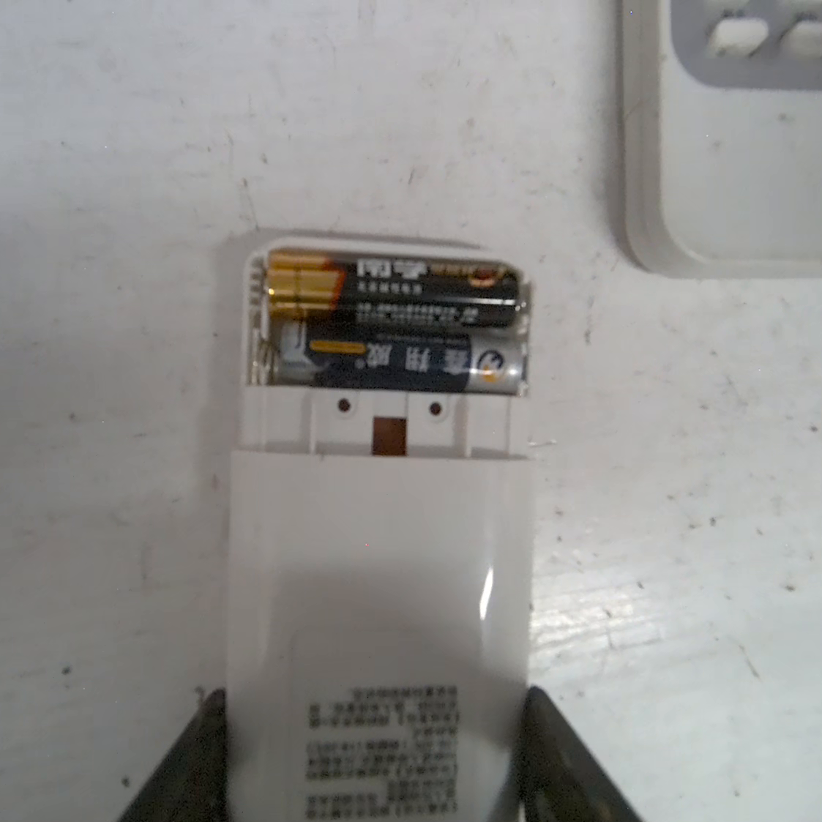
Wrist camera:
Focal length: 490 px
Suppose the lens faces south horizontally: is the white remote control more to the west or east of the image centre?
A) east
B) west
B
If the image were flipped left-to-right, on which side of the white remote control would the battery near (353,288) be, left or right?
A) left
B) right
B
